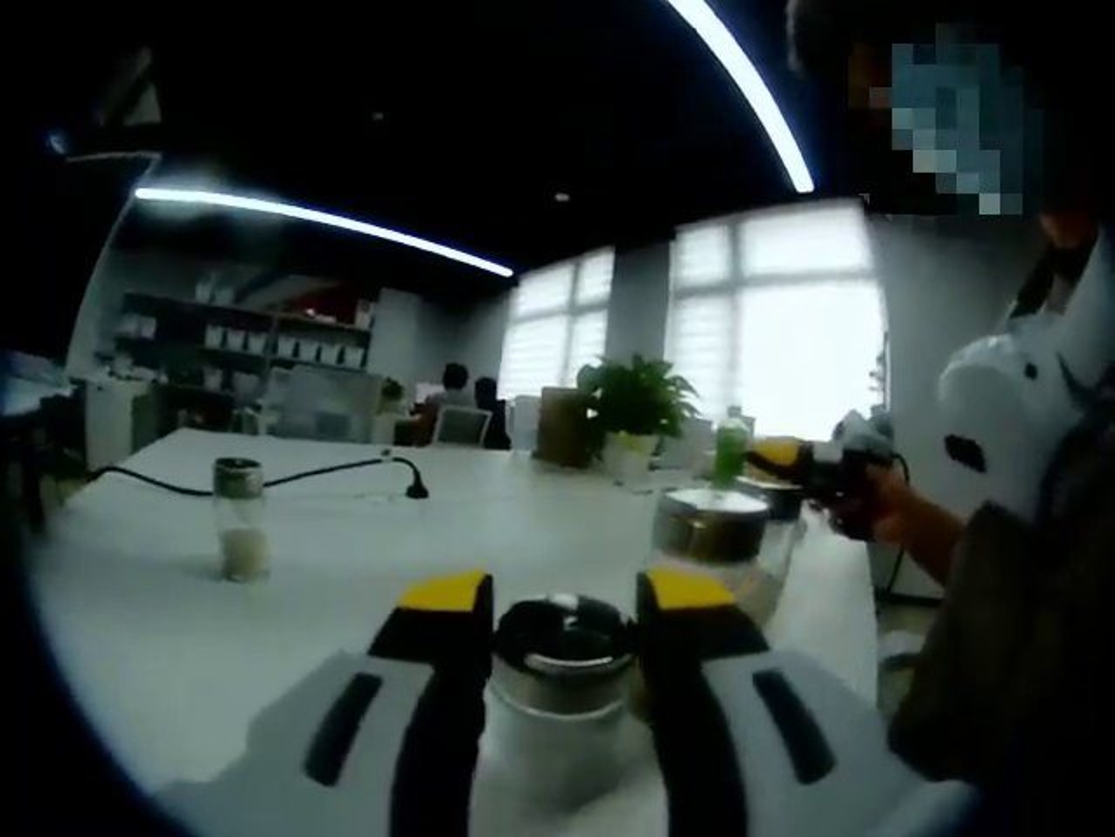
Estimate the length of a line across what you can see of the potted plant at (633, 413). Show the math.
True size ≈ 30.9 cm
Edges: (590, 424), (690, 401)
Size in pixels = √((690 - 590)² + (424 - 401)²) = 103 px
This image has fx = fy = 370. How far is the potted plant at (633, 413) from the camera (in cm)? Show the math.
Depth = focal length · true size / size in pixels = 370 · 30.9 / 103 = 111.0 cm
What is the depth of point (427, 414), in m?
2.672
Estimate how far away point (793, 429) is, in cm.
209.2
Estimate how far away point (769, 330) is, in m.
2.264
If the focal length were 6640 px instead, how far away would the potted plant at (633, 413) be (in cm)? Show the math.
Depth = focal length · true size / size in pixels = 6640 · 30.9 / 103 = 1992.0 cm
